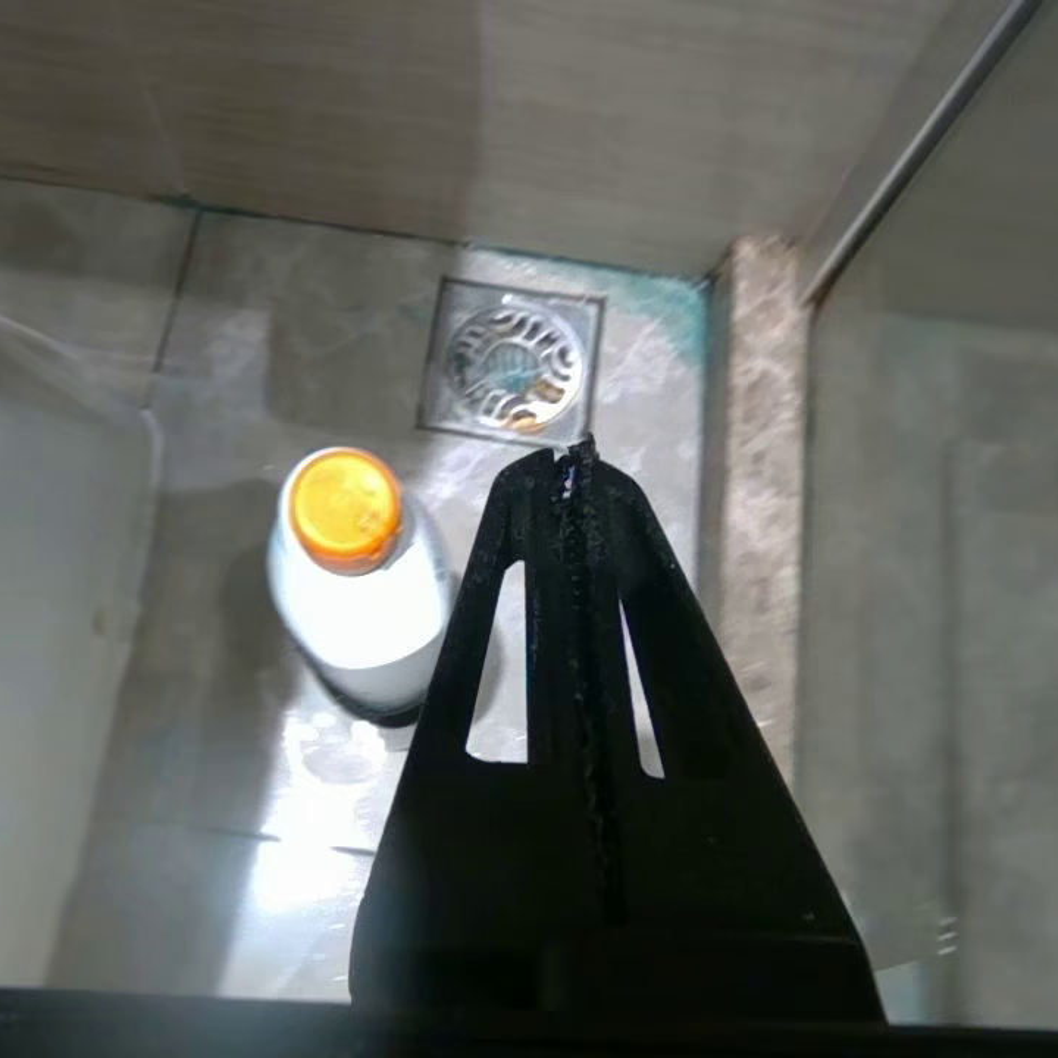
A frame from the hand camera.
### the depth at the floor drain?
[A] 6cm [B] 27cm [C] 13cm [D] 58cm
[D] 58cm

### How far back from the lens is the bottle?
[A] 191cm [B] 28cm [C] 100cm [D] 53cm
[B] 28cm

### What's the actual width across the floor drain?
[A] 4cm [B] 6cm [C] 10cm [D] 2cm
[C] 10cm

